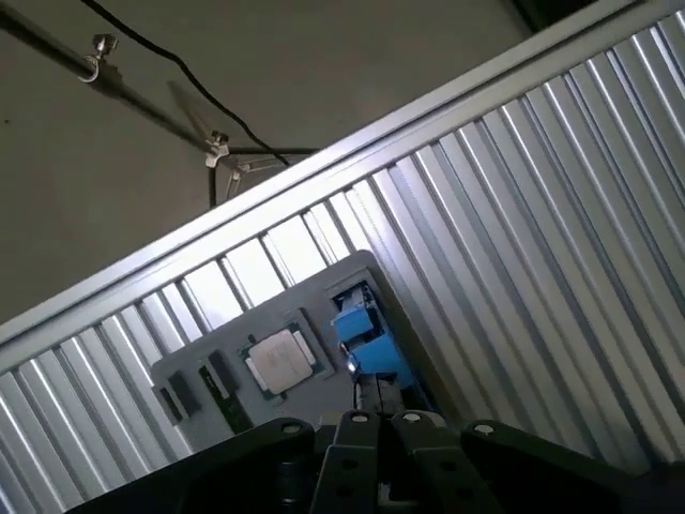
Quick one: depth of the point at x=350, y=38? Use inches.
That's 45.0 in.
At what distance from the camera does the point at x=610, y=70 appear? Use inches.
13.4 in from the camera.
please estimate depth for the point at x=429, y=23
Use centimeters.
The camera is 114.2 cm from the point at x=429, y=23.
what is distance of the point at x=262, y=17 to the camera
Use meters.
It's about 1.138 m away.
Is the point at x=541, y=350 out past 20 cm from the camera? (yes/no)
Yes.
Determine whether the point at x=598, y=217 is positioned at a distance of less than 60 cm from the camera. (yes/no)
Yes.
